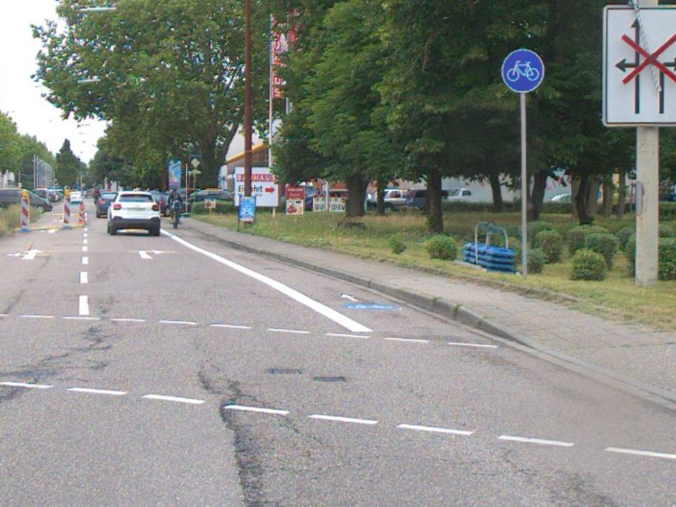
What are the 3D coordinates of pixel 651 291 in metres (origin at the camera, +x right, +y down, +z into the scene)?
(3.71, 0.43, 15.94)

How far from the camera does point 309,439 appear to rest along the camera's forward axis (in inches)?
313

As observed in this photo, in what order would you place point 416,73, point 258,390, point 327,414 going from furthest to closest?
point 416,73
point 258,390
point 327,414

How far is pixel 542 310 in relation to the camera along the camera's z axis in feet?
50.2

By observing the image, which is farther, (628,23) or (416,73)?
(416,73)

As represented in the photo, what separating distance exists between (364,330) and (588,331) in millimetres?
2320

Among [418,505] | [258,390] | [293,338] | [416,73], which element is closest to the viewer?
[418,505]

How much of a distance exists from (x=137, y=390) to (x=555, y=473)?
3.39 metres

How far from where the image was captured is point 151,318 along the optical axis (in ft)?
47.4

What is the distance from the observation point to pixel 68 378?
33.1 ft

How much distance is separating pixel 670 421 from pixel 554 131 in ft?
103

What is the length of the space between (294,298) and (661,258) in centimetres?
794

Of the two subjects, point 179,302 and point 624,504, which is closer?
point 624,504

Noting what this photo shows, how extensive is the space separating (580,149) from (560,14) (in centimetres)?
441

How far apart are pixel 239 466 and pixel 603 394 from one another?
4.01 m

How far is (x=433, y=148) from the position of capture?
4017 cm

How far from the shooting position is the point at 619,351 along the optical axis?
492 inches

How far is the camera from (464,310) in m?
16.3

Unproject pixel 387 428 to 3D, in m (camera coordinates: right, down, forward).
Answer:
(0.31, 1.05, 8.34)

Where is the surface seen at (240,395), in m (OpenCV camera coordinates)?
(-0.71, 0.98, 9.49)

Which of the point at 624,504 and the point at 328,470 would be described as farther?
the point at 328,470

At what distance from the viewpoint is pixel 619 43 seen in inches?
729

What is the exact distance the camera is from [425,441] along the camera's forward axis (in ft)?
26.2
